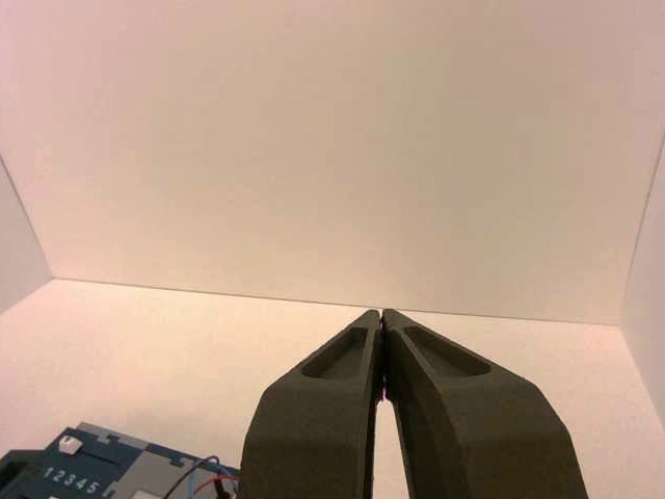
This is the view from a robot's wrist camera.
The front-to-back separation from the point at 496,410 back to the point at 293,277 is 29.0 inches.
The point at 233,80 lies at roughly 26.0 inches from the camera.
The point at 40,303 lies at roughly 36.3 inches from the camera.
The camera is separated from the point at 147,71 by 27.3 inches.
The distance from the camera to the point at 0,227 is 34.7 inches.
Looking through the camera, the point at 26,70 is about 29.6 inches away.
